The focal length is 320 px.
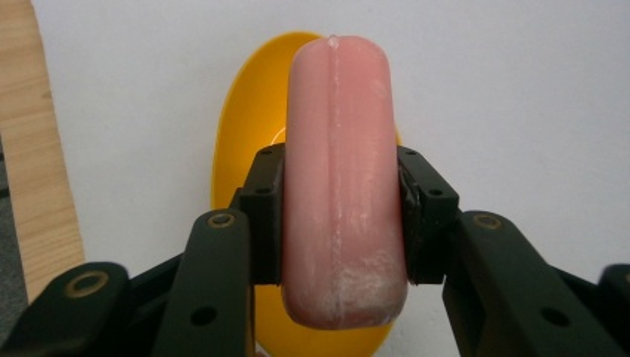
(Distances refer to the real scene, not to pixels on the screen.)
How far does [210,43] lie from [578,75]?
23.0cm

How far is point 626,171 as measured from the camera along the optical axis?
0.189m

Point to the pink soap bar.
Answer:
(338, 179)

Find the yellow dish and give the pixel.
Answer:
[245, 140]

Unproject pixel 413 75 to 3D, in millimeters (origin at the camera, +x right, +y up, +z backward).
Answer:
(60, 63, -194)

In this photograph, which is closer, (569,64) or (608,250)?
(608,250)

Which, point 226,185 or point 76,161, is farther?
point 76,161

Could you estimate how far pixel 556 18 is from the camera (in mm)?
212

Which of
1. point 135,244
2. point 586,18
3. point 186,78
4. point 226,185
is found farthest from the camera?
point 586,18

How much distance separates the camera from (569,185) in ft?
0.606

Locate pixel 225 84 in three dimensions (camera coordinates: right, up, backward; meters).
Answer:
(-0.052, 0.055, -0.186)

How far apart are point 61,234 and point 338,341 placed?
15.9 cm

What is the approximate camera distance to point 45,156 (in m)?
0.182

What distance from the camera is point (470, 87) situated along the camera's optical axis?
19.5cm

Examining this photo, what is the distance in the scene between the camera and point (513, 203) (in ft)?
0.590

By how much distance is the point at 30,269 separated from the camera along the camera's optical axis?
6.60 inches

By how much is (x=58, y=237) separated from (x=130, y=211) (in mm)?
45

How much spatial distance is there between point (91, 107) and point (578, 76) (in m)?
0.294

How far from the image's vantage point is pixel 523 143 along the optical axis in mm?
189
